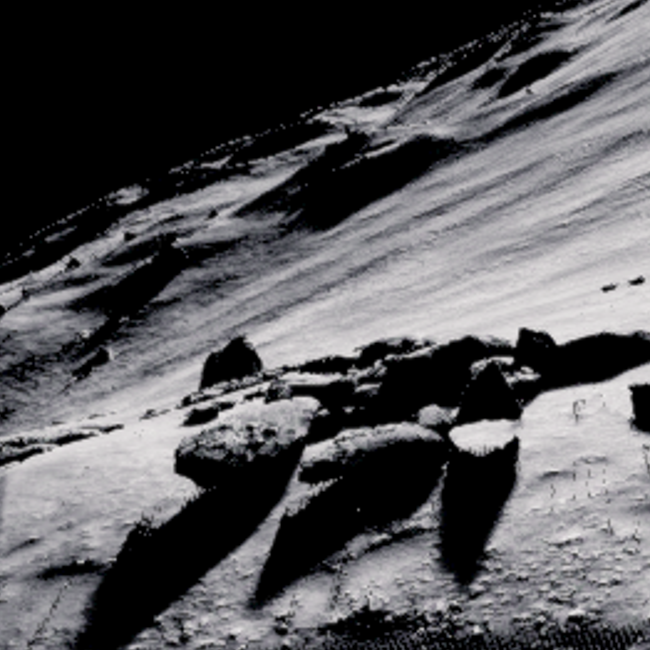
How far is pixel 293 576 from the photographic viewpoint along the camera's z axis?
6.06 m

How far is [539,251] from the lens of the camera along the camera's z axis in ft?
158

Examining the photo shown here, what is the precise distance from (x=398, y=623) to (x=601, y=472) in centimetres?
214

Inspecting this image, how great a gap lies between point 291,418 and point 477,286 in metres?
38.3

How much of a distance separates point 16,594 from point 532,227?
54283 mm

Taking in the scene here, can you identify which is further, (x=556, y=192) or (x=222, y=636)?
(x=556, y=192)

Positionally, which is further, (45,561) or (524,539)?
(45,561)

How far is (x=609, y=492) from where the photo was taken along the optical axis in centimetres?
557

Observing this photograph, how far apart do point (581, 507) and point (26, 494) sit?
7.86m

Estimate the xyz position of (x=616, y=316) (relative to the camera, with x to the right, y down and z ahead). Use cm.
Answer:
(496, -17, 1301)

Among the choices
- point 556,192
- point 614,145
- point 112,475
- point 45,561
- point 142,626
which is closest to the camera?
point 142,626

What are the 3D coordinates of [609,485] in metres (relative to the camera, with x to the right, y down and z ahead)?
(2.16, 1.21, 5.69)

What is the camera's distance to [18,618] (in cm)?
724

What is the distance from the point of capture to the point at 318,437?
9.30 metres

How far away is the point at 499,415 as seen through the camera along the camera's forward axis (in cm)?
684

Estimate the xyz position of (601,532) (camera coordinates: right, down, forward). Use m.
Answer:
(1.87, 1.40, 5.04)

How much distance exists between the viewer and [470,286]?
4671cm

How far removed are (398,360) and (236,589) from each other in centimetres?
421

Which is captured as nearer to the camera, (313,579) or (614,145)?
(313,579)

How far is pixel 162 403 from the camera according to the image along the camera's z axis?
4725cm

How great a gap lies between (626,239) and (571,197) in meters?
22.7

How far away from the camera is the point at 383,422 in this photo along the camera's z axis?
920cm

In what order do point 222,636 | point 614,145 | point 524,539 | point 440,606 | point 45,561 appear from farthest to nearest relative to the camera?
point 614,145, point 45,561, point 222,636, point 524,539, point 440,606
